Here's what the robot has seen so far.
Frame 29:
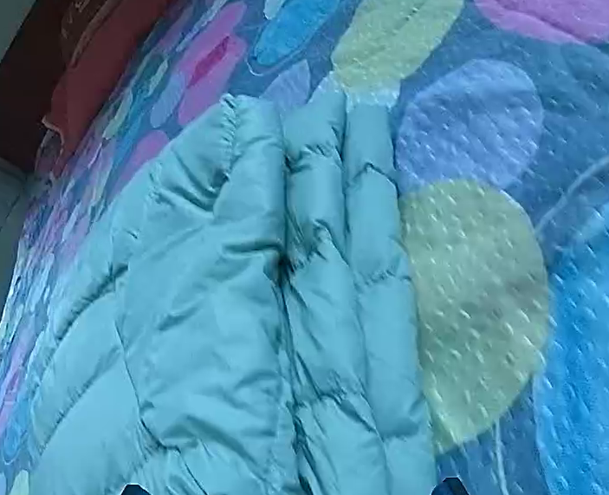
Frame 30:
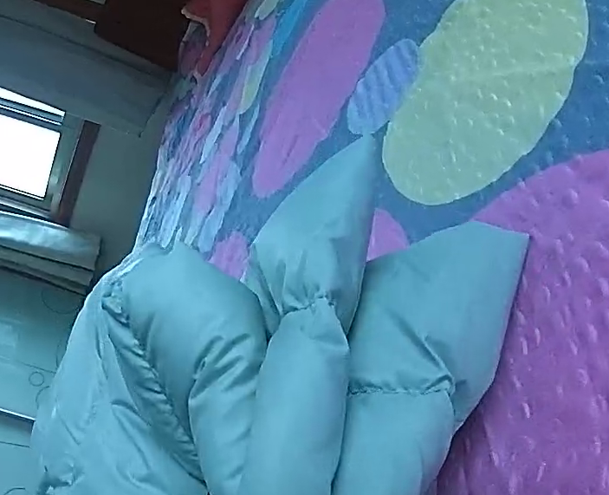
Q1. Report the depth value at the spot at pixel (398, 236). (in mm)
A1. 164 mm.

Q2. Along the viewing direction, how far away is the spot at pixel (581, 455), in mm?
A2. 87 mm.

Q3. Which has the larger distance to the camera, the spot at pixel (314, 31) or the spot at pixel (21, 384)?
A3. The spot at pixel (21, 384).

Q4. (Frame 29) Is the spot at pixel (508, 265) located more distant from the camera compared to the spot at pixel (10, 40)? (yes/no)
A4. No.

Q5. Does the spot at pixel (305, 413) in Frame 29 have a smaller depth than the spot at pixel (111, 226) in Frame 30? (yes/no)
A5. Yes.

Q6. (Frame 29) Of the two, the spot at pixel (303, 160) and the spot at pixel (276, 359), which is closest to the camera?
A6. The spot at pixel (276, 359).

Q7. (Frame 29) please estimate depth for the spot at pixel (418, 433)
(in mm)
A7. 152 mm.

